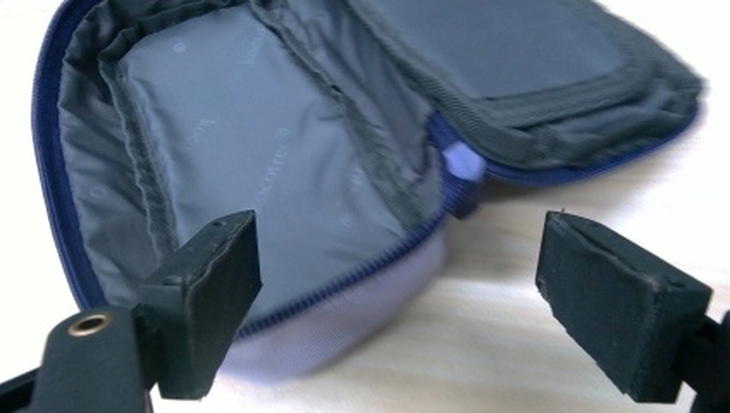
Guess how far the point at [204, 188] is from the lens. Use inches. 7.3 in, roughly.
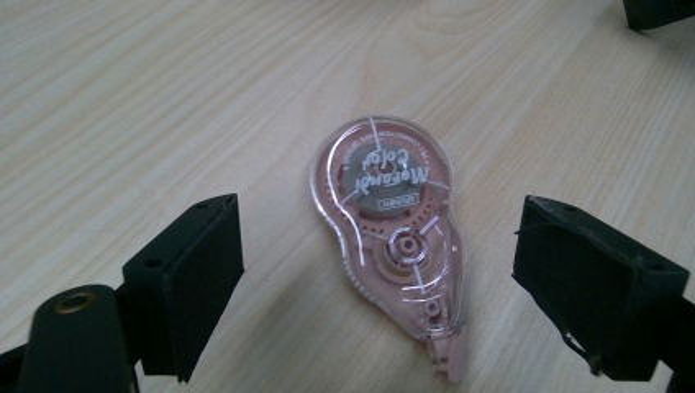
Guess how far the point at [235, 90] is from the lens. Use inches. 6.3 in, roughly.
